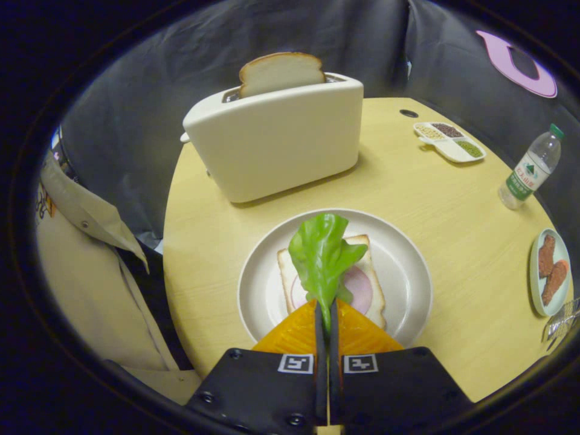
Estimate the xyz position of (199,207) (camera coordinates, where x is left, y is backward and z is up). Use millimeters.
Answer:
(152, -307, 20)

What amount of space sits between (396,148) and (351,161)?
0.135 meters

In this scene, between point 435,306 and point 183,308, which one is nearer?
point 435,306

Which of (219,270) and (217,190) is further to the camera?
(217,190)

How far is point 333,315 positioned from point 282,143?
0.623ft

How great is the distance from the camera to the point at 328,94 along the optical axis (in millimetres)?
159

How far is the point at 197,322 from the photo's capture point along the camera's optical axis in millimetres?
199

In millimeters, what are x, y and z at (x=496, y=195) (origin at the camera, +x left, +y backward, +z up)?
(-370, -211, 55)

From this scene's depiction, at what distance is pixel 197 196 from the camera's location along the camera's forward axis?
0.325 metres

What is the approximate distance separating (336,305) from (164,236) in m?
0.303

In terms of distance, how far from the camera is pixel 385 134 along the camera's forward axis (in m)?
0.351

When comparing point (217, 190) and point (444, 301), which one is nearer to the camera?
point (444, 301)

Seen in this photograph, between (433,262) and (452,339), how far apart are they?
122mm

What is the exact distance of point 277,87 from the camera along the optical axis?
0.161 metres

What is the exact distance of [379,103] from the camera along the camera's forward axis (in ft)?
1.527

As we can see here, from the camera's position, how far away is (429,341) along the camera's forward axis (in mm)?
138

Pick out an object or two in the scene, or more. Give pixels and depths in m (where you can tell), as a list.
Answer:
- beige shirt [90, 265]
- water bottle [530, 169]
- wire rack [564, 319]
- round wooden table [453, 205]: 0.227 m
- white plate [403, 265]: 0.177 m
- cream toaster [278, 142]: 0.199 m

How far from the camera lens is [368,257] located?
18.2 cm
